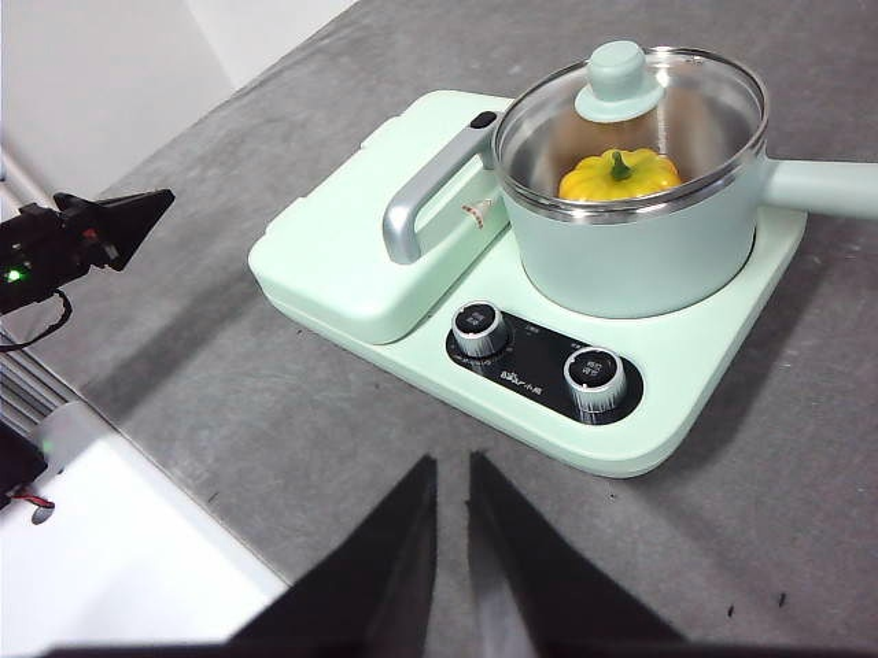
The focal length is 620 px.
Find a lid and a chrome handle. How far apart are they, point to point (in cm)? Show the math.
Lid: at (624, 85), depth ≈ 34.1 cm
Chrome handle: at (427, 192), depth ≈ 41.7 cm
Difference across the image ≈ 11.9 cm
Depth difference = 41.7 - 34.1 = 7.6 cm
Total distance = sqrt(difference across the image^2 + depth difference^2) = sqrt(11.9^2 + 7.6^2) = 14.1 cm
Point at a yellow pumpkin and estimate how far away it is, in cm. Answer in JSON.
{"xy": [620, 177], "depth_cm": 39.2}
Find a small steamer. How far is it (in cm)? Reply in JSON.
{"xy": [645, 233], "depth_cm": 33.4}
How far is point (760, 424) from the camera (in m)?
0.376
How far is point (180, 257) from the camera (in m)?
0.679
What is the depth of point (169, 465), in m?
0.487
